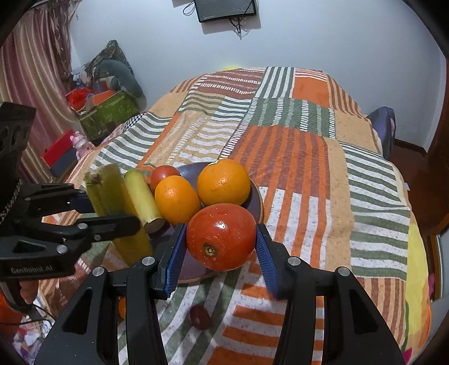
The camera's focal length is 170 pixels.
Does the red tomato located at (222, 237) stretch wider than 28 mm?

Yes.

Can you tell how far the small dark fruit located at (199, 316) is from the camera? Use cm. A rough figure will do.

It's roughly 13 cm from the lens.

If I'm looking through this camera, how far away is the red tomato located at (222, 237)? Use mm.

Somewhere near 94 mm.

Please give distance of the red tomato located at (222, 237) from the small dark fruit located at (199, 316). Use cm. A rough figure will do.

Just about 10 cm.

